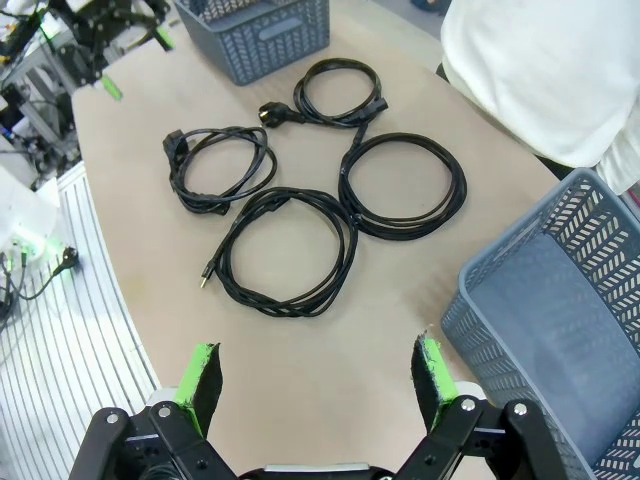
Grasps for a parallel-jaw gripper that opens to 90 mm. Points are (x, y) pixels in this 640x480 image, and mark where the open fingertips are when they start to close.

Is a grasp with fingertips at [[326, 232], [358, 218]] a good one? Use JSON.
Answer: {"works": true}

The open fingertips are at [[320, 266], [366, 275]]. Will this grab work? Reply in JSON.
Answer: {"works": true}

